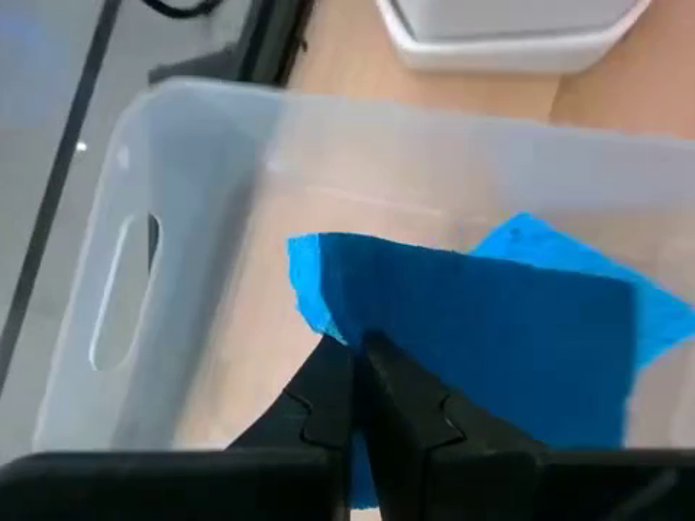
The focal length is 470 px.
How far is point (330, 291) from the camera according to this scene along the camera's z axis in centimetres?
10.5

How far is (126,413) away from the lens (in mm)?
176

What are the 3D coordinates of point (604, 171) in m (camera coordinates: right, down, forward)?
(0.077, -0.027, 0.149)

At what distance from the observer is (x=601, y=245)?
172 millimetres

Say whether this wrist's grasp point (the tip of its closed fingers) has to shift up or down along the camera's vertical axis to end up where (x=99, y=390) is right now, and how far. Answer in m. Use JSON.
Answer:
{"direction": "down", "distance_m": 0.027}

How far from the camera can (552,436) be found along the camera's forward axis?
13.3 centimetres

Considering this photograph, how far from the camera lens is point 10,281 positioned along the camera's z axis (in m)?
1.361

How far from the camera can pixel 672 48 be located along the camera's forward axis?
171mm

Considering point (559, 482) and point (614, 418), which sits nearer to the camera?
point (559, 482)

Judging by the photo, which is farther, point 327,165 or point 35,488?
point 327,165

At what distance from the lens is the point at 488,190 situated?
173 mm

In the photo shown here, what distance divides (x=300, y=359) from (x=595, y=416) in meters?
0.107

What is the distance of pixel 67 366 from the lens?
14.8 centimetres

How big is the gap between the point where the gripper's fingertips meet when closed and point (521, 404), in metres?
0.053

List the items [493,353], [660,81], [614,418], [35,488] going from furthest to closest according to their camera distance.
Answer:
1. [660,81]
2. [614,418]
3. [493,353]
4. [35,488]

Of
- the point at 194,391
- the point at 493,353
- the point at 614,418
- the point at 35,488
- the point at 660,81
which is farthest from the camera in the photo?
the point at 194,391

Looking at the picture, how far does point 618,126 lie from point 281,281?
0.455ft

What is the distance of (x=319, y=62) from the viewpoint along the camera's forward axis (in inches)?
8.21

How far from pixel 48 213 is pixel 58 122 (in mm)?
281

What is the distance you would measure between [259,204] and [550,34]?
0.409ft

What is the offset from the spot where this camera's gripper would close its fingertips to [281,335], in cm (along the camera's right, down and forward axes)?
(-2.9, 1.2, 9.0)

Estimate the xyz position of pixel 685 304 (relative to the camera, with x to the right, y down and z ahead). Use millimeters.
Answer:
(106, 14, 156)

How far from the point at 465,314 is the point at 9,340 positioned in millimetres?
1643

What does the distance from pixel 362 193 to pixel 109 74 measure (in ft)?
4.635

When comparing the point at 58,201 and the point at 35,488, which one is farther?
the point at 58,201

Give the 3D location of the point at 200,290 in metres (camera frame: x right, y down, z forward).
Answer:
(-0.063, 0.013, 0.195)

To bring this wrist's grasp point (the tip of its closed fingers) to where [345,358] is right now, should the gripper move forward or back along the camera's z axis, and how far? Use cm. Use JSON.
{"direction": "back", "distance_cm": 2.1}
